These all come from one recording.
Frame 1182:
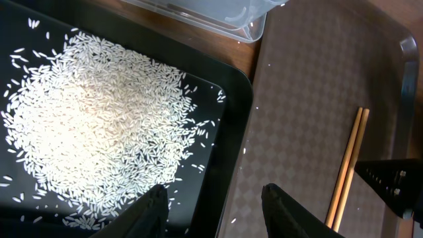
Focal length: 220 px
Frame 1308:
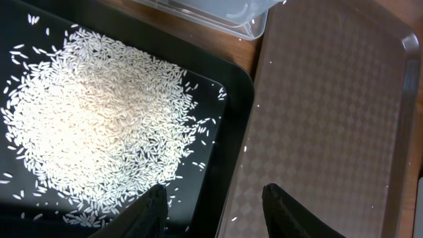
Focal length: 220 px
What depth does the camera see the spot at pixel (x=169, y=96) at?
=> roughly 21.7 cm
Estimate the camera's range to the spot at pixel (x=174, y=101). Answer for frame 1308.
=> roughly 21.9 cm
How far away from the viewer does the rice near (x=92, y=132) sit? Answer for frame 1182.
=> roughly 19.2 cm
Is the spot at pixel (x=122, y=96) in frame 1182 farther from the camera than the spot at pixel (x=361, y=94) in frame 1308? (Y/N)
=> N
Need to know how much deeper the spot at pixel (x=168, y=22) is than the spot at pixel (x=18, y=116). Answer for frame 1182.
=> roughly 4.7 cm
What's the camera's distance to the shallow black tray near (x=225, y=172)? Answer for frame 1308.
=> roughly 21.1 cm
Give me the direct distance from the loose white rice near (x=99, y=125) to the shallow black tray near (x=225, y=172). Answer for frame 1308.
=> roughly 12.5 cm
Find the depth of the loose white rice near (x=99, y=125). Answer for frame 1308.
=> roughly 19.2 cm
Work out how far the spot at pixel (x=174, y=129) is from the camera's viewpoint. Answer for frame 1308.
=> roughly 21.9 cm
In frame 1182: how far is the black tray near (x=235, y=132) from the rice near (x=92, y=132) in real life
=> roughly 13.3 cm
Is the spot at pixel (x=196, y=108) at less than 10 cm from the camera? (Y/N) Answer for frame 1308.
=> N
